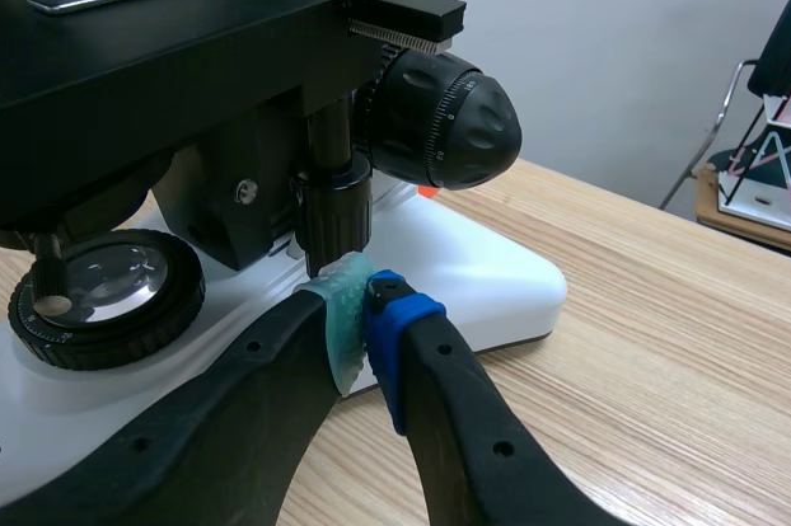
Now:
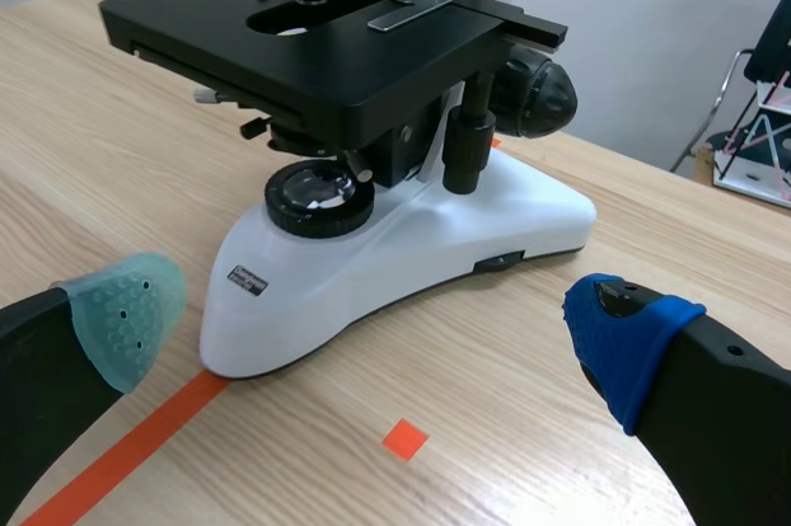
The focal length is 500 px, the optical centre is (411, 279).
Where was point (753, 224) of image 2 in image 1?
[783, 283]
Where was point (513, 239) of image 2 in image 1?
hidden
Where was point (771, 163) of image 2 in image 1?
[783, 185]
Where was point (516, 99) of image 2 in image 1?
[421, 133]
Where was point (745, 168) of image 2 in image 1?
[754, 191]
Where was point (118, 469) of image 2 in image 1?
out of view
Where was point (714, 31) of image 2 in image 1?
[712, 42]
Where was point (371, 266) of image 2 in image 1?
hidden
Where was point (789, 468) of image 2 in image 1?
on the gripper
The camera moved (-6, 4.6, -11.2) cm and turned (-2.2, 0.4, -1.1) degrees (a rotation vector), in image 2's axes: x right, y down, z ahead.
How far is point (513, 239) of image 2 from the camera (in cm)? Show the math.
Match in image 1: hidden, so can't triangulate
Depth by eye ≈ 35.6 cm
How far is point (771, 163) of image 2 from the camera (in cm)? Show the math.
Match in image 1: (783, 185)
Lens distortion: too large to triangulate
Depth by eye ≈ 104.1 cm
